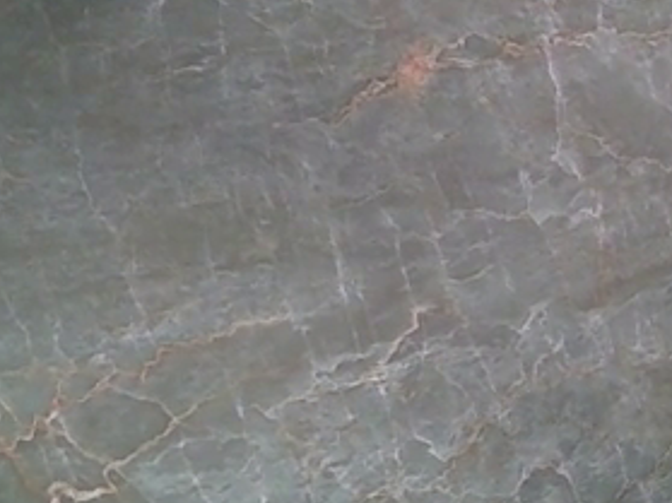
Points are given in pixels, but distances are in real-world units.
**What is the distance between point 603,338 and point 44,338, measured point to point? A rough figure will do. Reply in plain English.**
It comes to 18 cm.

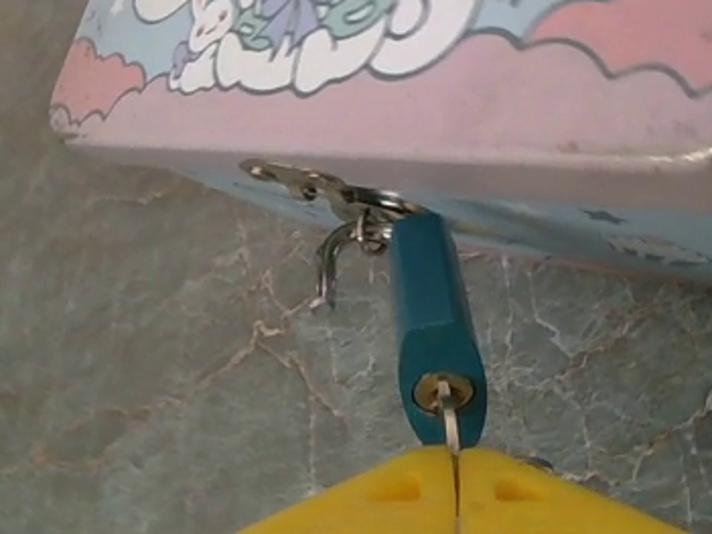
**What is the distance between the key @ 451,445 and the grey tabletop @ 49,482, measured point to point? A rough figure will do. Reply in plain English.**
It comes to 24 cm.

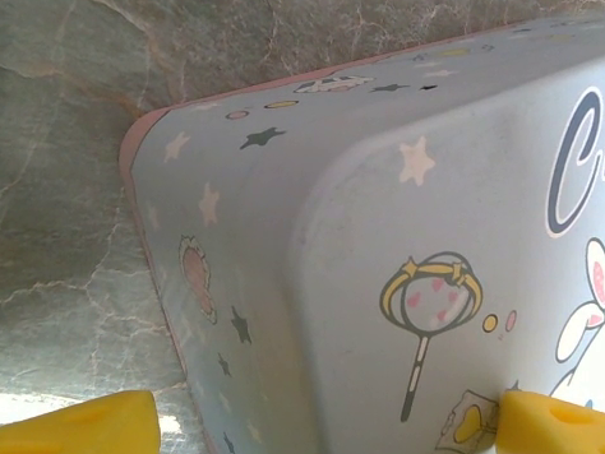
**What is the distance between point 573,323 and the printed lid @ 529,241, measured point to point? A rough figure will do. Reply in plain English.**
It comes to 3 cm.

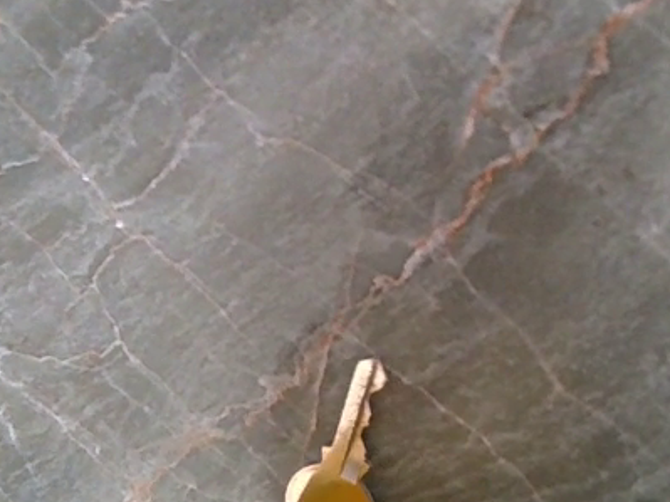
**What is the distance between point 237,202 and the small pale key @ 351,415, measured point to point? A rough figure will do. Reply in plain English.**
It comes to 3 cm.

